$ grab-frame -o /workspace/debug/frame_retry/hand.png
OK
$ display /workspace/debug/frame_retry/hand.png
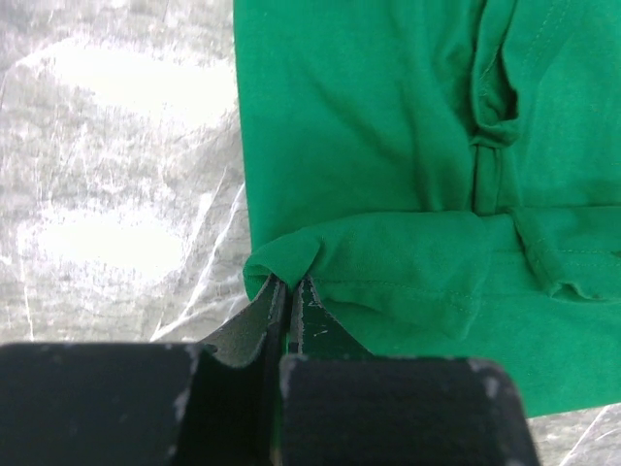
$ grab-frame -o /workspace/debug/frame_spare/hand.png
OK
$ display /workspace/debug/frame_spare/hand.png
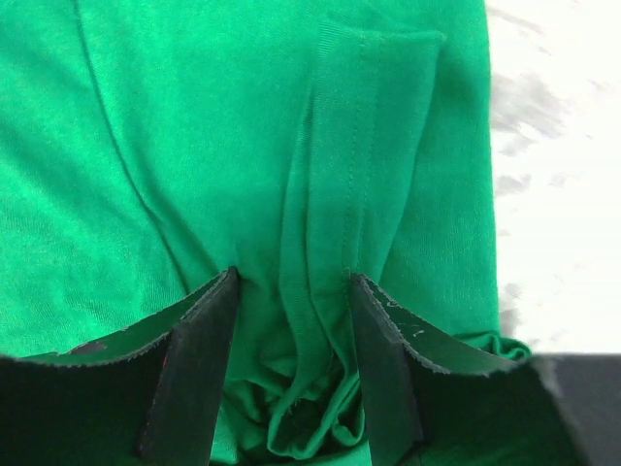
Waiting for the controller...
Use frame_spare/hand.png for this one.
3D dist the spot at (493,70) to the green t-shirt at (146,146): 14 centimetres
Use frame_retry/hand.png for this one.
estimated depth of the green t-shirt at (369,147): 17 centimetres
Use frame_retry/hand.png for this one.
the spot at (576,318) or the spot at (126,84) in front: The spot at (126,84)
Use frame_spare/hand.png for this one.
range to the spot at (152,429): 7 centimetres
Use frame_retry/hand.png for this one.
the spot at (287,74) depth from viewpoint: 16 centimetres
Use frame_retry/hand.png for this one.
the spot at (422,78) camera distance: 17 centimetres
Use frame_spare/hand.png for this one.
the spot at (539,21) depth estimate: 15 centimetres
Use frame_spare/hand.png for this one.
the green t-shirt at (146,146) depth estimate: 14 centimetres
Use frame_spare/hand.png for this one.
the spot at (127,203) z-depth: 14 centimetres
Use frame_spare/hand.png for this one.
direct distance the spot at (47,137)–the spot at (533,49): 19 centimetres
